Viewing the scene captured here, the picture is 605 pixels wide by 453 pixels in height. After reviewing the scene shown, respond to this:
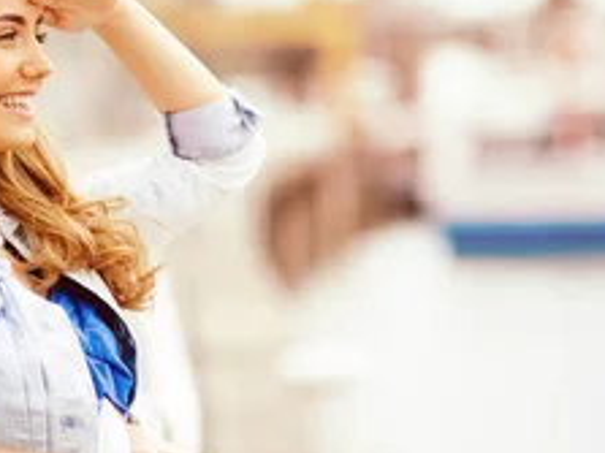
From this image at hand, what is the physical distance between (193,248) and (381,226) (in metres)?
48.0

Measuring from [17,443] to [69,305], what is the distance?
0.27m

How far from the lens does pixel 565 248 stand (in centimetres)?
6451

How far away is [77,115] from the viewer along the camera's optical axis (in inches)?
2543

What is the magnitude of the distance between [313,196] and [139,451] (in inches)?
2204

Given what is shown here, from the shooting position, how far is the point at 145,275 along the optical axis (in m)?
2.52

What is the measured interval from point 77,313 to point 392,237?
73.3m

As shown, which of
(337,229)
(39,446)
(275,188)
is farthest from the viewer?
(337,229)

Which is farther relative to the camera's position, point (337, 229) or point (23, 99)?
point (337, 229)

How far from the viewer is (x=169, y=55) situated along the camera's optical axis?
265cm

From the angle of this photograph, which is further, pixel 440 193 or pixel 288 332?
pixel 440 193

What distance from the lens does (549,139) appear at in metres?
74.3

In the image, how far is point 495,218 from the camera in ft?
218

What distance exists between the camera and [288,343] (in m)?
18.5

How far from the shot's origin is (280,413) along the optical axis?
48.6 ft

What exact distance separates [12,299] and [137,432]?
288 mm

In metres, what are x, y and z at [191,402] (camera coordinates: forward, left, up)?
(3.22, 0.18, -0.29)

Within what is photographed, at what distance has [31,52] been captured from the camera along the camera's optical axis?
2361mm

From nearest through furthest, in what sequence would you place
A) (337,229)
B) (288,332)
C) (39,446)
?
(39,446), (288,332), (337,229)

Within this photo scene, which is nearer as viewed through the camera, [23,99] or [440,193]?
[23,99]

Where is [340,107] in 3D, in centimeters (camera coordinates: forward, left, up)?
(7138, -139, 439)

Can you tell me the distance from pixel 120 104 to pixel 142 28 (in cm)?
6758

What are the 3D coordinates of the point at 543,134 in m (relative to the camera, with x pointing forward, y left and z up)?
(75.06, -9.20, 3.54)
